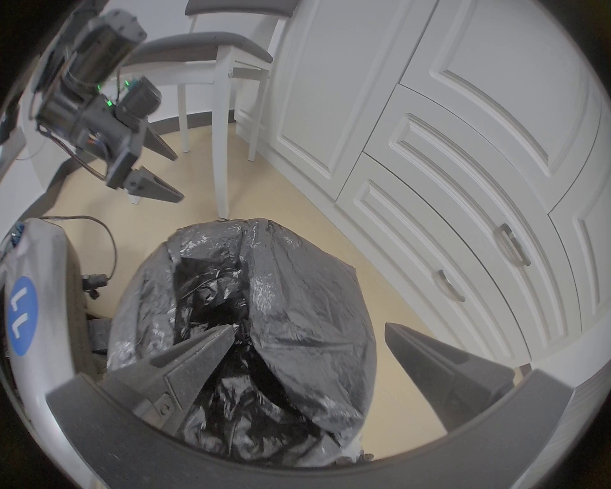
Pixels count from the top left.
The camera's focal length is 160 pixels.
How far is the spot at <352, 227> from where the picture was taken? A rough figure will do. Estimated at 20 inches.
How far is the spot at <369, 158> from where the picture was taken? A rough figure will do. Estimated at 14 inches.
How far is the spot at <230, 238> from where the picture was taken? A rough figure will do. Estimated at 6 inches.
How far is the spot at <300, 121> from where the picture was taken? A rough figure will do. Estimated at 18 inches.
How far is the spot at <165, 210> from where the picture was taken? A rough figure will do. Estimated at 16 inches.
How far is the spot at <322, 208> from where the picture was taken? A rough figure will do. Estimated at 23 inches.
